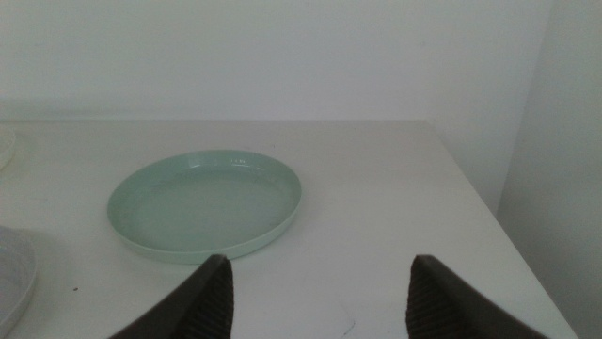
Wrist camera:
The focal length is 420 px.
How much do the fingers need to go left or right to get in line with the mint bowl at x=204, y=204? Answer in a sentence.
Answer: Centering the tool tip on the mint bowl at x=204, y=204 calls for a sideways translation of 109 millimeters to the left.
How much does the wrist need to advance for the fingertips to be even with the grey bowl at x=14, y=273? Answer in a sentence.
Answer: Measured along the approach axis, the fingertips are short of the grey bowl at x=14, y=273 by 199 millimeters.
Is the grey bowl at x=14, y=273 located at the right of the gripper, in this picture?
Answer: no
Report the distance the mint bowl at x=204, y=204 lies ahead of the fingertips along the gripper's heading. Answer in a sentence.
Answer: Projected onto the approach axis, the distance from the fingertips to the mint bowl at x=204, y=204 comes to 304 millimeters.
